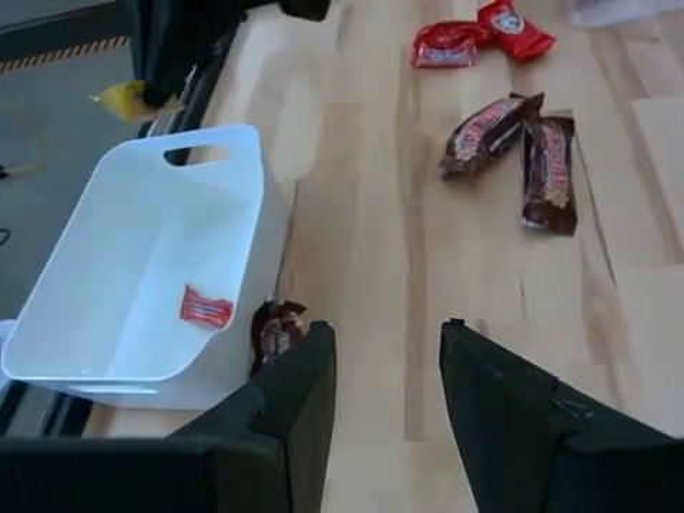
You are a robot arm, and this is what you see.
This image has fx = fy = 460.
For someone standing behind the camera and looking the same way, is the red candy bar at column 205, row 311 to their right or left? left
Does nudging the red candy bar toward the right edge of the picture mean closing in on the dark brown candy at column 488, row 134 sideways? yes
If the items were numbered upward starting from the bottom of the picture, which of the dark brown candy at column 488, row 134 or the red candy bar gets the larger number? the dark brown candy
